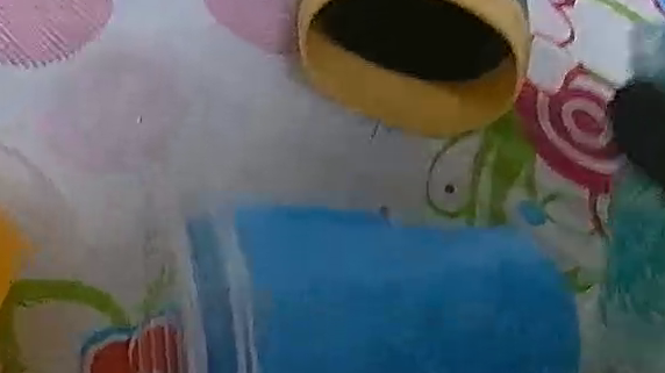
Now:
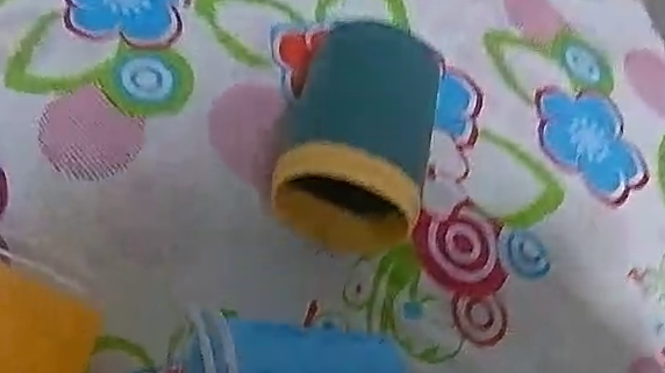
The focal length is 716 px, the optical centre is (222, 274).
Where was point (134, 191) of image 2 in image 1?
[96, 75]
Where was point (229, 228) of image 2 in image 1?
[241, 112]
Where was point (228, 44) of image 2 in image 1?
out of view
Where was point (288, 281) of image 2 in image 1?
[339, 181]
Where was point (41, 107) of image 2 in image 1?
out of view
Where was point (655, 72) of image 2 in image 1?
out of view
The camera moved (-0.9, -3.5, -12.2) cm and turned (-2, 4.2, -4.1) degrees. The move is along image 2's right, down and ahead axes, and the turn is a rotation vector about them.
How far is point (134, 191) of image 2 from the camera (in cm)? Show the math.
Match in image 1: (96, 75)
Lens distortion: too large to triangulate
Depth ≈ 33.9 cm
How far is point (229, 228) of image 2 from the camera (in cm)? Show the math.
Match in image 1: (241, 112)
Lens distortion: small
With the camera's turn undone = (241, 112) rotated by (2, -4.2, 4.1) degrees = (201, 85)
Parallax in y = 85 − 228 = -143 px
Pixels from centre = 85 − 274 = -189 px
Depth = (focal length × move down − pixels from centre × move ahead) / parallax = (716 × (-3.5) − (-189) × (-12.2)) / (-143) = (-2506 − 2305.8) / (-143) = -4811.8 / (-143) = 33.6 cm
